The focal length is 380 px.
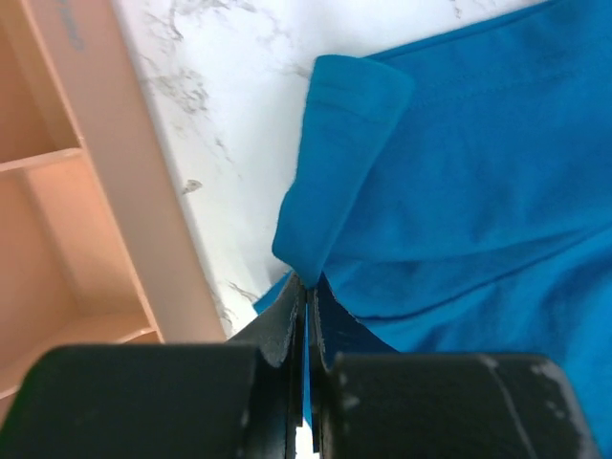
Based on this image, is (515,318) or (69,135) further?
(69,135)

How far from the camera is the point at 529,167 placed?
0.140 m

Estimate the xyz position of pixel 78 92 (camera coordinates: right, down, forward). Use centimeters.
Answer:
(-8.5, -5.1, 13.6)

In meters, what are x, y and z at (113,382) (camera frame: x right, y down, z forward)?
(-0.017, 0.013, 0.032)

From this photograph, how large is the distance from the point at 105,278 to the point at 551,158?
19.9cm

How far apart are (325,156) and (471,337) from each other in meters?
0.103

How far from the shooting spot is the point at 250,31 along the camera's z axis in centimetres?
14.7

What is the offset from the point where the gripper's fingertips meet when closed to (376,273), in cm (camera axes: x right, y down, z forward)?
(3.0, 0.0, 1.7)

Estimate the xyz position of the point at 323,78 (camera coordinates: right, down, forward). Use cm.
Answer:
(0.5, -5.7, 14.1)

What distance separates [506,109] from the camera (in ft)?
0.447

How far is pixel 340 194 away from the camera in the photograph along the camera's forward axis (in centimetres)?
13.9

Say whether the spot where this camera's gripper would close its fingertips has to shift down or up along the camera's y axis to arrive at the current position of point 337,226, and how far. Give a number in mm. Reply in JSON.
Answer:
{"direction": "up", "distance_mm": 20}

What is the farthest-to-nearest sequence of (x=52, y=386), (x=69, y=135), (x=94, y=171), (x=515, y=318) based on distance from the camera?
(x=69, y=135) > (x=515, y=318) > (x=94, y=171) > (x=52, y=386)

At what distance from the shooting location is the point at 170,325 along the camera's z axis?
0.550ft

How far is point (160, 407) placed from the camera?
30 mm

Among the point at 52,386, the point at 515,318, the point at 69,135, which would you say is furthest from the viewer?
the point at 69,135

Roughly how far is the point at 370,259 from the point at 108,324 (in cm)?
12.6

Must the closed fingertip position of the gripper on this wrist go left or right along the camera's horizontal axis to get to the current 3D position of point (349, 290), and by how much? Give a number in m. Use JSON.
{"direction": "right", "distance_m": 0.019}

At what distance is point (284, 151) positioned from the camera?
0.161 m

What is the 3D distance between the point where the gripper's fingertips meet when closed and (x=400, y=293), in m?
0.044

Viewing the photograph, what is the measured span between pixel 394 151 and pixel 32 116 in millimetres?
172

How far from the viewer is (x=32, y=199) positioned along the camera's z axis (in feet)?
0.563

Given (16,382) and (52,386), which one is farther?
(16,382)

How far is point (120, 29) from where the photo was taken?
0.160 metres

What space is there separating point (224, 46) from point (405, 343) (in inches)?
5.97

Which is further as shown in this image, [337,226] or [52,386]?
[337,226]

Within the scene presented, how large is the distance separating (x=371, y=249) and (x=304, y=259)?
33mm
